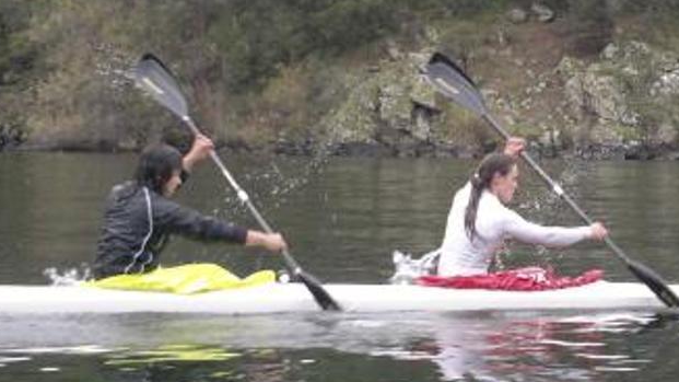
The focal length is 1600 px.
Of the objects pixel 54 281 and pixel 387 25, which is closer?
pixel 54 281

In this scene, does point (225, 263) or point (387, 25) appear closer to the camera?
point (225, 263)

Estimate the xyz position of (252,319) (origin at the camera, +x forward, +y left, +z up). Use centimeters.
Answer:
(1451, 79, -116)

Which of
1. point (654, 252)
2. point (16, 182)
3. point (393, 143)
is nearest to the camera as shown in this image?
point (654, 252)

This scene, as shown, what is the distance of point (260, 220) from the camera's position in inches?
634

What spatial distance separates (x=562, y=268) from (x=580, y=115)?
166 feet

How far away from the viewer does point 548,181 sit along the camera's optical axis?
17051 mm

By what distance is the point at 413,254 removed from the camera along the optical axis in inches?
891

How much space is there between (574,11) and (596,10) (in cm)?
136

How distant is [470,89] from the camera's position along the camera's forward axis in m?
18.6

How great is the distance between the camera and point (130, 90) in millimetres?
76669

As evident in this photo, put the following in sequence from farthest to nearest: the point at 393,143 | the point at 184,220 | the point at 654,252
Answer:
the point at 393,143, the point at 654,252, the point at 184,220

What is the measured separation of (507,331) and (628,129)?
5562 centimetres

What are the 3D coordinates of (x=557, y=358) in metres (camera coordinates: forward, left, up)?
(12.57, -1.71, -1.32)

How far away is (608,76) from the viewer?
72022mm

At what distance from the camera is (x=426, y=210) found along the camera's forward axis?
31.5 meters

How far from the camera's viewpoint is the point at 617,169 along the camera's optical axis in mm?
52969

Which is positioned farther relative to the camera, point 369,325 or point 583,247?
point 583,247

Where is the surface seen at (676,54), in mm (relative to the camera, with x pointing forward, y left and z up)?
(73666, -15595, 6330)

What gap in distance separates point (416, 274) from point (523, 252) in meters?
9.08

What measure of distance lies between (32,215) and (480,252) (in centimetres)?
1586

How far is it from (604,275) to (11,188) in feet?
73.1

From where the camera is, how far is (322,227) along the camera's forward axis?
88.3 feet
